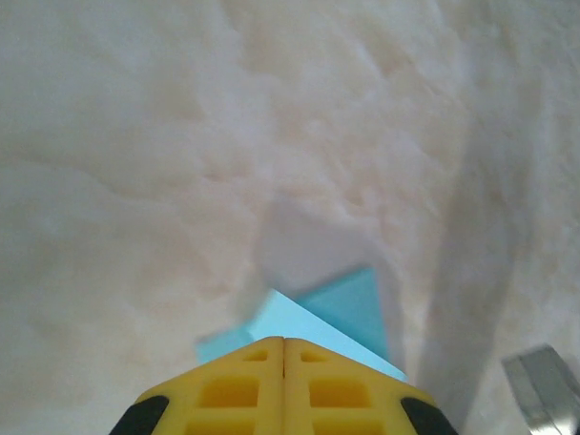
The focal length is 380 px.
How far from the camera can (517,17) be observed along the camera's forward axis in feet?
1.055

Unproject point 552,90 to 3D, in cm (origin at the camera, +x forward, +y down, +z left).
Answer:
(36.0, -12.1, -25.0)

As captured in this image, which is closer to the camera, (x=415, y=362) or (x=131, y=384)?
(x=131, y=384)

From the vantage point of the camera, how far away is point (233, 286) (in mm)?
148

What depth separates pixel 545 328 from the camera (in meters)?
0.323

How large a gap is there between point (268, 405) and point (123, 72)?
0.384ft

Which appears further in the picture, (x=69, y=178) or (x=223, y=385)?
(x=69, y=178)

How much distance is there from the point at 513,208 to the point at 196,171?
265mm

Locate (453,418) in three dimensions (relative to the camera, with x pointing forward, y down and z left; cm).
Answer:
(23.5, 12.6, -10.3)

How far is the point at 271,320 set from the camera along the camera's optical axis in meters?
0.154

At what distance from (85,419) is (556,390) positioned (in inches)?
6.93

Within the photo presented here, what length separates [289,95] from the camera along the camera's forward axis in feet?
0.556

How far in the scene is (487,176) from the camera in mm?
276

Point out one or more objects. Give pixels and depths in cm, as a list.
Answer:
- paper (349, 303): 18.4 cm

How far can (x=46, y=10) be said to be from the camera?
0.114 meters

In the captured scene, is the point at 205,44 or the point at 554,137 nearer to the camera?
the point at 205,44

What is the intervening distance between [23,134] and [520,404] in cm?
20.8

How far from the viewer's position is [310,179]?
174 mm
